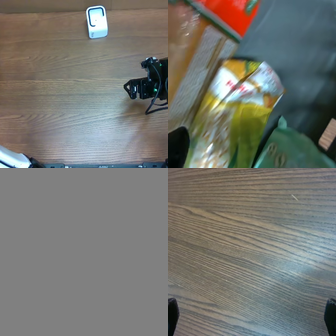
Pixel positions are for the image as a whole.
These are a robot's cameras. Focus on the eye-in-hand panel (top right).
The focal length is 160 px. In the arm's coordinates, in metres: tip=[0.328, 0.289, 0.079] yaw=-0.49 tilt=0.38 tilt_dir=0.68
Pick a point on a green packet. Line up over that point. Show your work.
Green packet: pixel (304, 148)
Spot straight below the gripper: (257, 119)
Error right in the image ≈ 0.040 m
Error up in the image ≈ -0.028 m
Image right, in the arm's axes = (cos(yaw), sin(yaw)) = (cos(-0.49), sin(-0.49)) = (0.882, -0.471)
Image up, in the arm's axes = (-sin(yaw), cos(yaw)) = (0.471, 0.882)
Move = error right × image right + error up × image up = 0.040 × (0.882, -0.471) + (-0.028) × (0.471, 0.882) = (0.022, -0.044) m
Target = tip + move = (0.328, 0.289) + (0.022, -0.044) = (0.350, 0.245) m
Distance to move = √(0.022² + (-0.044)²) = 0.049 m
Lined up already (within 0.02 m)? 0.049 ≥ 0.02, so no
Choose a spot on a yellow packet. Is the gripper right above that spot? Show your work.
Yellow packet: pixel (238, 108)
Spot straight below the gripper: (257, 119)
Error right in the image ≈ -0.014 m
Error up in the image ≈ 0.009 m
Image right, in the arm's axes = (cos(yaw), sin(yaw)) = (cos(-0.49), sin(-0.49)) = (0.882, -0.471)
Image up, in the arm's axes = (-sin(yaw), cos(yaw)) = (0.471, 0.882)
Move = error right × image right + error up × image up = -0.014 × (0.882, -0.471) + 0.009 × (0.471, 0.882) = (-0.008, 0.015) m
Target = tip + move = (0.328, 0.289) + (-0.008, 0.015) = (0.320, 0.304) m
Distance to move = √((-0.008)² + 0.015²) = 0.017 m
Lined up (within 0.02 m)? 0.017 < 0.02, so yes
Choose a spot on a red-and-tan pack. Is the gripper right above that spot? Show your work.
Red-and-tan pack: pixel (170, 64)
Spot straight below the gripper: (257, 119)
Error right in the image ≈ -0.057 m
Error up in the image ≈ 0.042 m
Image right, in the arm's axes = (cos(yaw), sin(yaw)) = (cos(-0.49), sin(-0.49)) = (0.882, -0.471)
Image up, in the arm's axes = (-sin(yaw), cos(yaw)) = (0.471, 0.882)
Move = error right × image right + error up × image up = -0.057 × (0.882, -0.471) + 0.042 × (0.471, 0.882) = (-0.030, 0.064) m
Target = tip + move = (0.328, 0.289) + (-0.030, 0.064) = (0.298, 0.353) m
Distance to move = √((-0.030)² + 0.064²) = 0.071 m
Lined up (within 0.02 m)? 0.071 ≥ 0.02, so no
